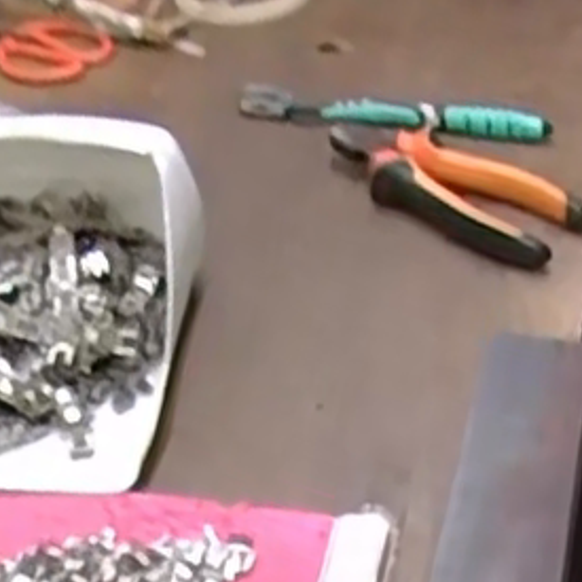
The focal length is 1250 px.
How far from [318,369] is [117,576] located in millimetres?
146

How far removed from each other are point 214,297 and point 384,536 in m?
0.169

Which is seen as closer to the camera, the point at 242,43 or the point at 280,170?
the point at 280,170

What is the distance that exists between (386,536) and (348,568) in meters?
0.021

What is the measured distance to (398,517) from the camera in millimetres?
503

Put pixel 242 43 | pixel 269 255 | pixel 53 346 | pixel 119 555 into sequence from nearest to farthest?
pixel 119 555, pixel 53 346, pixel 269 255, pixel 242 43

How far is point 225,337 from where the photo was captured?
0.590 metres

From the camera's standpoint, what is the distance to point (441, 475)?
0.506 m

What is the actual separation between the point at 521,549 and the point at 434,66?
412mm

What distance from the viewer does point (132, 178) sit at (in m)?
0.594

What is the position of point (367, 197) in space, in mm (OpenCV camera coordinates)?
(42, -51, 678)

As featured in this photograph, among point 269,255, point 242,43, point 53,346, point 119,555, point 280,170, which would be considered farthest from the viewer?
point 242,43

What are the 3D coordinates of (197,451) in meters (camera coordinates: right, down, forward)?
(-0.040, 0.070, 0.546)

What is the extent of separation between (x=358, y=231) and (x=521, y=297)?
107 mm

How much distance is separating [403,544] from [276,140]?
317 millimetres

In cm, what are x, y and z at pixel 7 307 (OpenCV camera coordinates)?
(-12.4, 0.7, 56.6)

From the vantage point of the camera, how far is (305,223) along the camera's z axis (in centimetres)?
66.1

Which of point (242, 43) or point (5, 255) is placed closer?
point (5, 255)

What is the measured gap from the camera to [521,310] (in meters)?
0.578

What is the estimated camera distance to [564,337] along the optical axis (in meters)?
0.562

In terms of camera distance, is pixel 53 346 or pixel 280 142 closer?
pixel 53 346

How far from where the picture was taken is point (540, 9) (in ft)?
2.643

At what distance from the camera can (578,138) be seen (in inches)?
27.46
